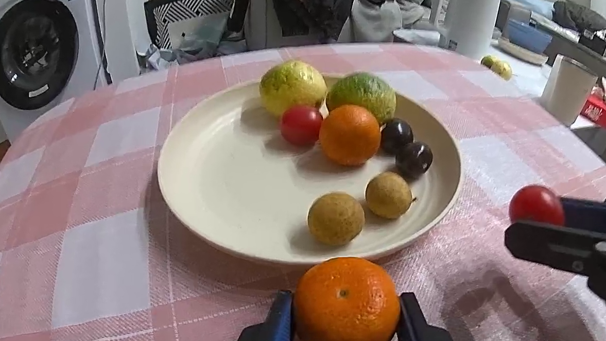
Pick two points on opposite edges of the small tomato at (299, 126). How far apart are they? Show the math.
Physical size ~ 3.0 cm
Endpoints: (295, 146), (304, 105)
Size in the image = sqrt((304 - 295)**2 + (146 - 105)**2) = 42 px
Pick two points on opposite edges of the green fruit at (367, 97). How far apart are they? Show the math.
Physical size ~ 5.0 cm
Endpoints: (329, 88), (396, 104)
Size in the image = sqrt((396 - 329)**2 + (104 - 88)**2) = 69 px
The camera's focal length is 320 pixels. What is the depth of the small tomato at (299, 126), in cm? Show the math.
Distance = focal length * physical size / size in the image = 320 * 3.0 / 42 = 22.9 cm
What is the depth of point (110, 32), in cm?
84.6
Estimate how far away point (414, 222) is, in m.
0.179
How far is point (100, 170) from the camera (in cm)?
20.2
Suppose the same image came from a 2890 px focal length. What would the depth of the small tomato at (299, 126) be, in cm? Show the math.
Distance = focal length * physical size / size in the image = 2890 * 3.0 / 42 = 206.4 cm
